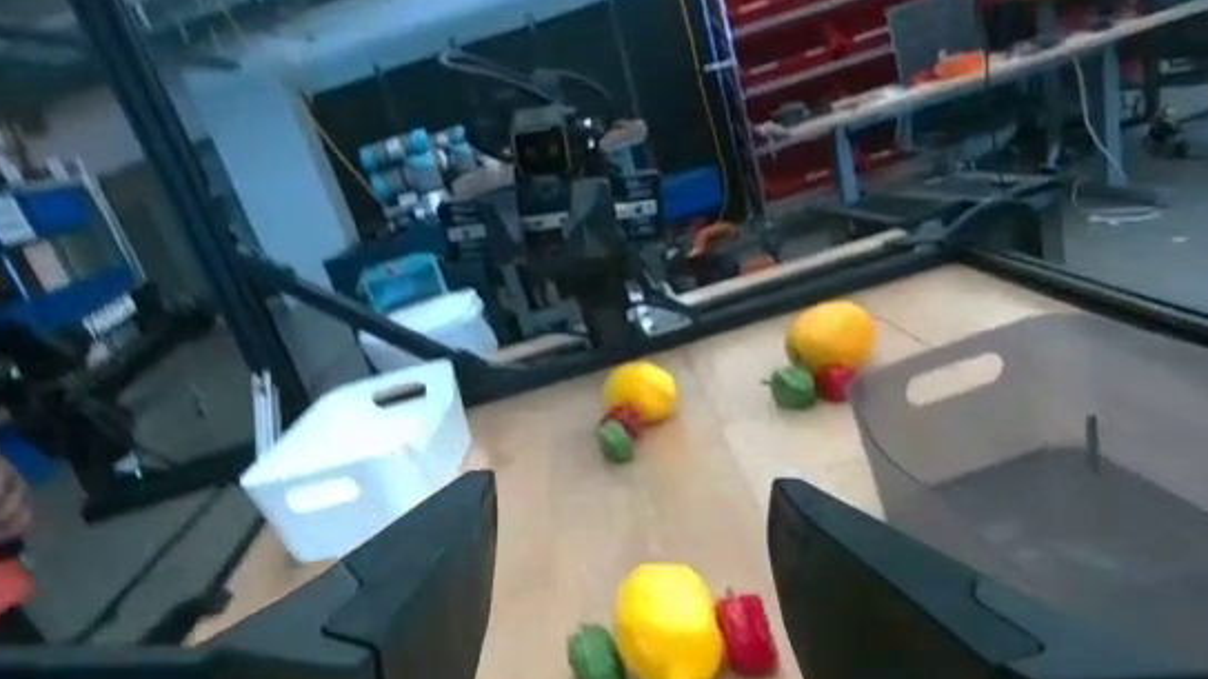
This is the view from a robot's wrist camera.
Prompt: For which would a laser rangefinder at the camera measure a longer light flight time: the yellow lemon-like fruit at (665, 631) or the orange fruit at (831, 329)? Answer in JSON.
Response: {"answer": "the orange fruit"}

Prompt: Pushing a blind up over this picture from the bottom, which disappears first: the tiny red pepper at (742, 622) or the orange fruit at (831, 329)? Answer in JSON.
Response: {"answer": "the tiny red pepper"}

